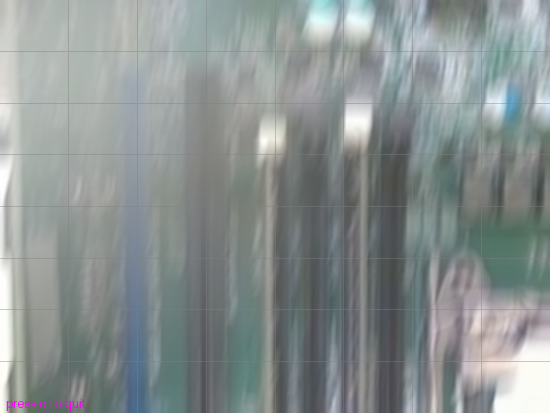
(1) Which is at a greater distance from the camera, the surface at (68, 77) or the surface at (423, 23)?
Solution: surface at (423, 23)
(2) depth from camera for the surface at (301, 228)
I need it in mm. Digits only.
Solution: 191
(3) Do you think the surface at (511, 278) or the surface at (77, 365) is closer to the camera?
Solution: surface at (77, 365)
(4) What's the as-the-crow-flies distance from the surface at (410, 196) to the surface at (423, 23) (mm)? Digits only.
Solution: 45
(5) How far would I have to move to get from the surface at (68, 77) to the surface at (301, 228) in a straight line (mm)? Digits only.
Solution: 70
